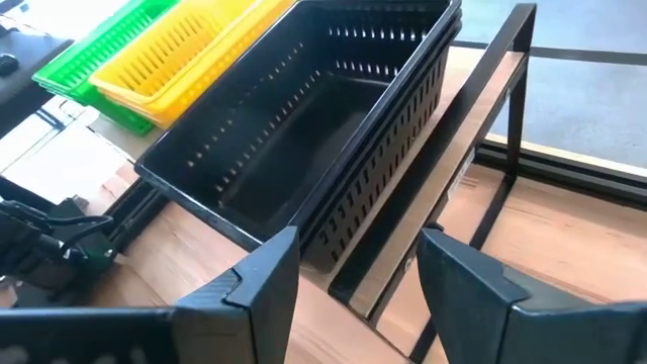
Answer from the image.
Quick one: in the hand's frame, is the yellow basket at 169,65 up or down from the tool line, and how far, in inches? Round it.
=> 2 inches up
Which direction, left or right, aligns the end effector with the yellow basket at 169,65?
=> Left
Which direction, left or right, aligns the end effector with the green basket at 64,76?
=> Left
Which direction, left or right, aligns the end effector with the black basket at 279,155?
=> Left
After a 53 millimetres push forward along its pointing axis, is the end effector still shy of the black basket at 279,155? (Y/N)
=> Y
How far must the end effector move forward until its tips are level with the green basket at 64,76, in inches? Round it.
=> 10 inches
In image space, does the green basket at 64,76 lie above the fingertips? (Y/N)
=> Y
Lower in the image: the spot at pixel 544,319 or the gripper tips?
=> The spot at pixel 544,319
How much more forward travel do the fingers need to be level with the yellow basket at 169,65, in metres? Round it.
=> 0.22 metres
